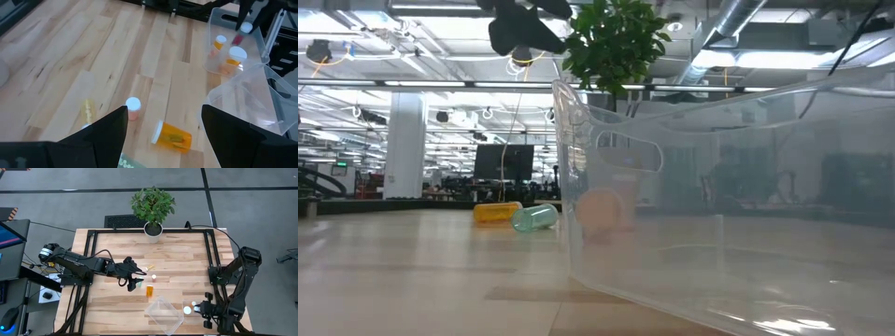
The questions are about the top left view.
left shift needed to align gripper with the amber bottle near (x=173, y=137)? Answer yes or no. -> no
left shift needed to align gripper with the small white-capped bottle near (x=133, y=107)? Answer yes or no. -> yes
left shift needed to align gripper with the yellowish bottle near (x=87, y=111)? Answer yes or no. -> yes
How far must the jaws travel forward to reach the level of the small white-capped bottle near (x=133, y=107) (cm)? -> about 14.1 centimeters
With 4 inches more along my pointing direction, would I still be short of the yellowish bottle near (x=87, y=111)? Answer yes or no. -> yes
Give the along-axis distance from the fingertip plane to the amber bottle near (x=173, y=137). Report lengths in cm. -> about 13.0 centimeters
